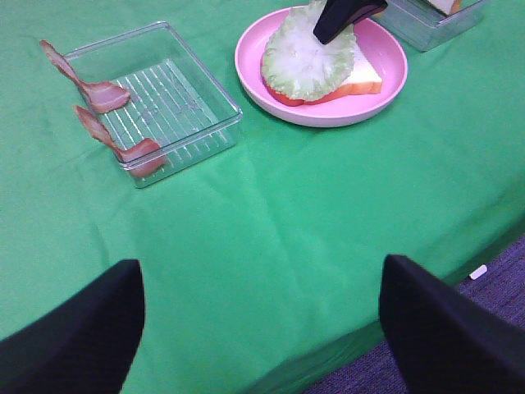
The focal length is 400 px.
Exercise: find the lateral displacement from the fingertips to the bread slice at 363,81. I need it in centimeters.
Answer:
12.8cm right
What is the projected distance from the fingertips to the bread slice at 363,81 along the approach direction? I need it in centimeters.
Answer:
About 39.1cm
